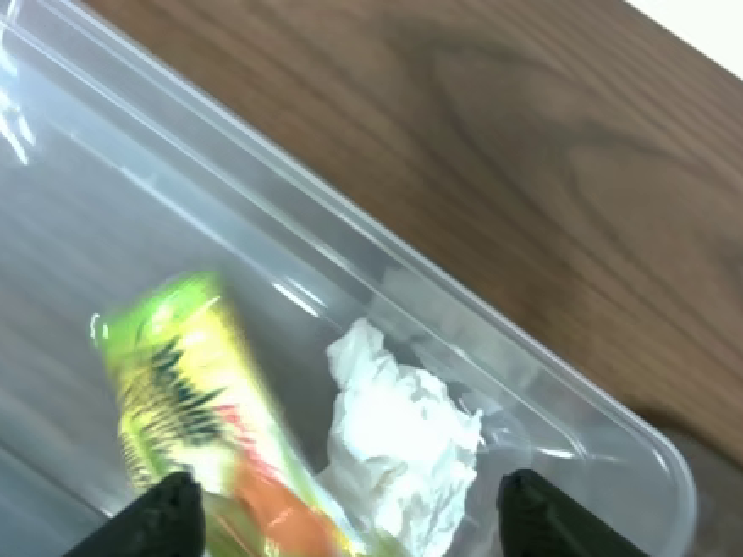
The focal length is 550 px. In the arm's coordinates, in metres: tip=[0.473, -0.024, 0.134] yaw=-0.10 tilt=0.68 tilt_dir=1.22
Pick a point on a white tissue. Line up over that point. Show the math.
White tissue: at (373, 449)
Spot straight below the gripper: (277, 450)
Offset right in the image ~ 0.029 m
Offset up in the image ~ 0.003 m
Image right, in the arm's axes = (cos(yaw), sin(yaw)) = (cos(-0.10), sin(-0.10)) = (0.995, -0.100)
Image up, in the arm's axes = (-sin(yaw), cos(yaw)) = (0.100, 0.995)
Move = offset right * image right + offset up * image up = 0.029 * (0.995, -0.100) + 0.003 * (0.100, 0.995) = (0.029, 0.000) m
Goal = tip + move = (0.473, -0.024) + (0.029, 0.000) = (0.502, -0.024) m
Length of the move = sqrt(0.029**2 + 0.000**2) = 0.029 m
Already lined up (within 0.02 m)? 0.029 >= 0.02, so no
